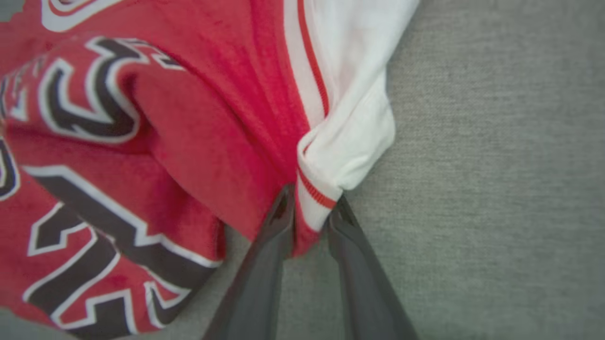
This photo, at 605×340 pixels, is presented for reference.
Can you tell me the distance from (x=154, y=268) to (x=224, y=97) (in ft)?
0.247

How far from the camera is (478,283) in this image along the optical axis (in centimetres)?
8.0

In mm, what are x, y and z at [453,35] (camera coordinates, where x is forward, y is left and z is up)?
(91, -61, 53)

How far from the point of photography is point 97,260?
0.103 metres

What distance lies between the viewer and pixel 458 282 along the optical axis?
3.21 inches

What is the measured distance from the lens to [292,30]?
96 mm

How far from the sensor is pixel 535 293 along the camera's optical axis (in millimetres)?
75

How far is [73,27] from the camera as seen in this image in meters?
0.125

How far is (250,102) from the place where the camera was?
100mm

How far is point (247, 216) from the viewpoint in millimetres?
92

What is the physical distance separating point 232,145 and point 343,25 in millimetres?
62

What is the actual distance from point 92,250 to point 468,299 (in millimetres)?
158

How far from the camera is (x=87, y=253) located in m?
0.104

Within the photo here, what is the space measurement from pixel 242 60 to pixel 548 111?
0.120 metres

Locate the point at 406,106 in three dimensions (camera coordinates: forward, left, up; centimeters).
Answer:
(9.1, -4.1, 2.5)

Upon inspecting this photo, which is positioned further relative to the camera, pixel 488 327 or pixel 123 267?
pixel 123 267

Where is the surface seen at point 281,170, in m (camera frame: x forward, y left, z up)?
(0.098, 0.009, -0.001)

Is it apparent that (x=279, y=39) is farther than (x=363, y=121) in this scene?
Yes

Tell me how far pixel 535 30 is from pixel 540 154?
0.049 metres

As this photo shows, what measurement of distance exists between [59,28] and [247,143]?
14.3cm
